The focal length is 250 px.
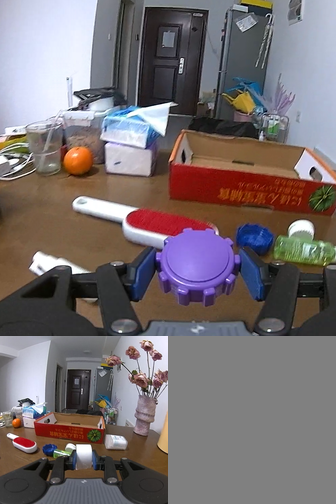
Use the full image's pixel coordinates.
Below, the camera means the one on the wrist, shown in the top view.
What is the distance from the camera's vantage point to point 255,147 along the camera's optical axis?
606mm

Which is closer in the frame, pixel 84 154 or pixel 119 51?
pixel 84 154

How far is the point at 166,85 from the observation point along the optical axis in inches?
181.06

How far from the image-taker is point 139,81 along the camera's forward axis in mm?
4602

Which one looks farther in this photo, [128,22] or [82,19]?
[128,22]

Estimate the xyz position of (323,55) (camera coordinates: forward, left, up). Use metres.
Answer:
(1.369, -1.029, 0.811)

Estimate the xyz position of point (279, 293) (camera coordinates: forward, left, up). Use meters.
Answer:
(0.072, -0.037, -0.042)

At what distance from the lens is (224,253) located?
0.428 feet

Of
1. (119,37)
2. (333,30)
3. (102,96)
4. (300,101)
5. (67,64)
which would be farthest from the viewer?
(119,37)

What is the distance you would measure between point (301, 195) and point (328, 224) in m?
0.08

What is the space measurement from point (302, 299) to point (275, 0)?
10.790 ft

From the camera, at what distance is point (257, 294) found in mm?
98

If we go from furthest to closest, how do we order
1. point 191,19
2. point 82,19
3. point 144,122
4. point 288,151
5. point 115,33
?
point 191,19
point 115,33
point 82,19
point 288,151
point 144,122

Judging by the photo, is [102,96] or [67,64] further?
[67,64]

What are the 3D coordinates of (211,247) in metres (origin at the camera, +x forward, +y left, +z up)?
(0.135, -0.024, -0.044)

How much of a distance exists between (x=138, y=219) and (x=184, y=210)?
0.10 metres

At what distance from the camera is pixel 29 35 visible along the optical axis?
2362 millimetres

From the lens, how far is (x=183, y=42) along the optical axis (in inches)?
167.92

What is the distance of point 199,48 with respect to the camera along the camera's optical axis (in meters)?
4.29

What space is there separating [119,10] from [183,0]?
5.115ft

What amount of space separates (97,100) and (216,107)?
109.68 inches

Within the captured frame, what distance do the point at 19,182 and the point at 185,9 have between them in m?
4.64

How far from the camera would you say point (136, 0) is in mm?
3598
